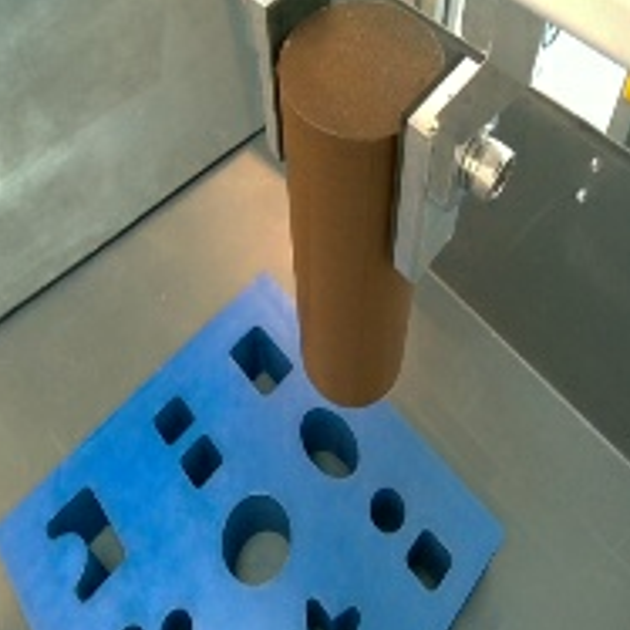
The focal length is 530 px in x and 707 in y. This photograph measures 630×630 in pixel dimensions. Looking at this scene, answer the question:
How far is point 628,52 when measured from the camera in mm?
67

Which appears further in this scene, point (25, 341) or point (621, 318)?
point (25, 341)

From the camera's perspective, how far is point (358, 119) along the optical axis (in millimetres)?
112

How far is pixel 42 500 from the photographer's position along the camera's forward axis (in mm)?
343

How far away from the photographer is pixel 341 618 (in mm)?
310

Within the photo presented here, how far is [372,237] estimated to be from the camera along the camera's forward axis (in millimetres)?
130

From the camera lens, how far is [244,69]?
572mm

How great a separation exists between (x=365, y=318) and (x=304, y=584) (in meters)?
0.202

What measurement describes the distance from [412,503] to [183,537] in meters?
0.143

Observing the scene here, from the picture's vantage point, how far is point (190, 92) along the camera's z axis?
0.544 meters

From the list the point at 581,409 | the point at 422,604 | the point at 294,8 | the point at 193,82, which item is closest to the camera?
the point at 294,8

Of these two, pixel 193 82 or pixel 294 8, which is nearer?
pixel 294 8

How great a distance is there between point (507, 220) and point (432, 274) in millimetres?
93

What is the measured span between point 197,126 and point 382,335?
441mm

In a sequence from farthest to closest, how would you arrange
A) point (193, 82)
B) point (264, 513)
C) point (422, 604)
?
point (193, 82) > point (264, 513) > point (422, 604)

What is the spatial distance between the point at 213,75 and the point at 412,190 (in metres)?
0.491

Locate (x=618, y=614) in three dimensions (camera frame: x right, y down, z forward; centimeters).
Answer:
(20.0, 14.9, 34.4)

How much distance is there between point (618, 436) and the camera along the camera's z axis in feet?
1.284

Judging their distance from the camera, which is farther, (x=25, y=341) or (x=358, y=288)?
(x=25, y=341)

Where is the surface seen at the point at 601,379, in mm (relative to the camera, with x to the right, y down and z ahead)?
(214, 36, 386)

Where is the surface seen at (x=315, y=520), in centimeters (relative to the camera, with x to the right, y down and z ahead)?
(0.0, 9.6, 33.0)

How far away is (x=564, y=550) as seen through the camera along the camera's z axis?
364 mm

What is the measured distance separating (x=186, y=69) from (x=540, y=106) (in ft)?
1.172
